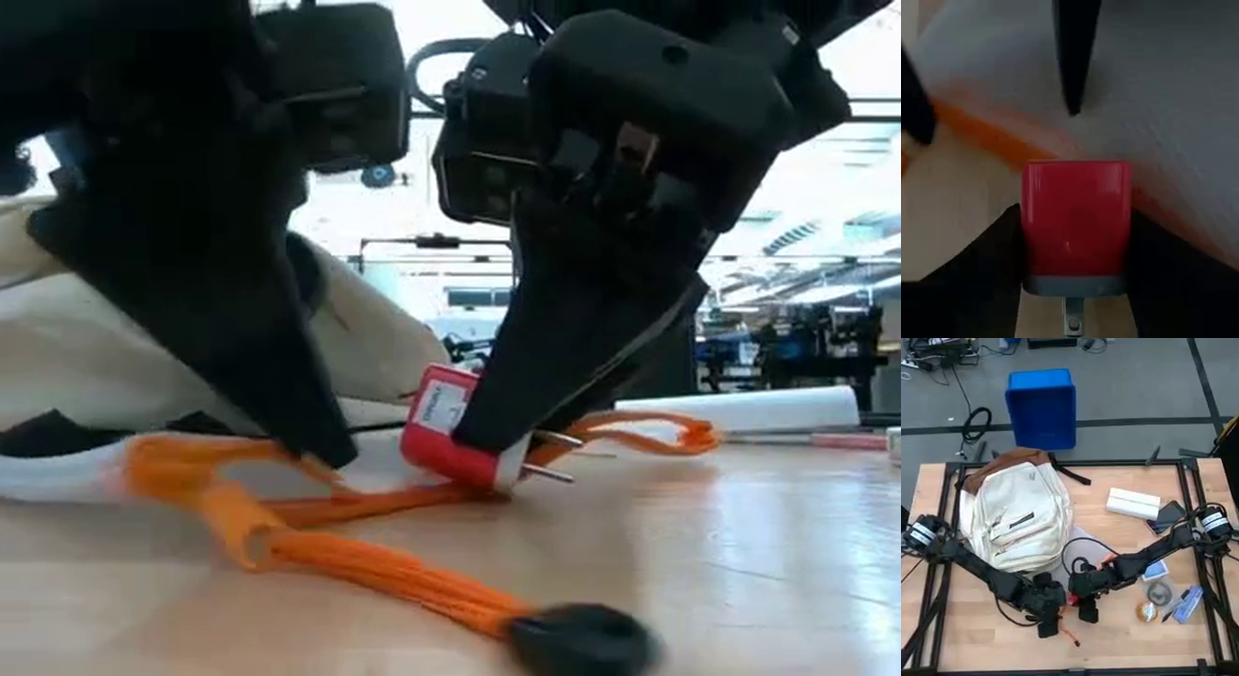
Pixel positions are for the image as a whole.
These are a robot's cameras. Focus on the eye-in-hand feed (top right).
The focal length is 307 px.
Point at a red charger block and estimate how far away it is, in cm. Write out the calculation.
Pixel: (1076, 216)
Opposite edges: (1027, 248), (1126, 248)
Size in the image = 1126 - 1027 = 99 px
True size: about 2.9 cm
Depth = focal length * true size / size in the image = 307 * 2.9 / 99 = 9.0 cm
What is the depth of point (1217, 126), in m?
0.113
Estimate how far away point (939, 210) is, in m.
0.141
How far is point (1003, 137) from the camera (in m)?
0.139
